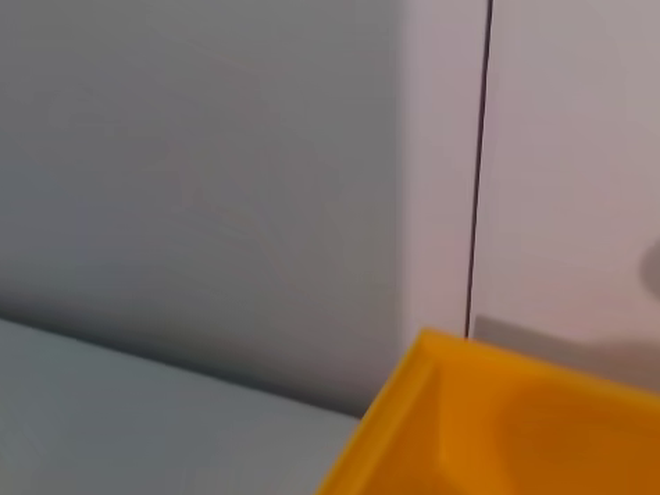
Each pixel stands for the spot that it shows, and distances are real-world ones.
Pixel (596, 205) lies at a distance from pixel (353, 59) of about 0.117 m.
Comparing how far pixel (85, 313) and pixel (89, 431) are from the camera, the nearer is pixel (89, 431).
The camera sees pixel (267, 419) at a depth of 0.432 m.
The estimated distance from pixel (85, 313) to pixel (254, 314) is 0.123 m.
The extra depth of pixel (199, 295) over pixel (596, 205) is 0.112 m.
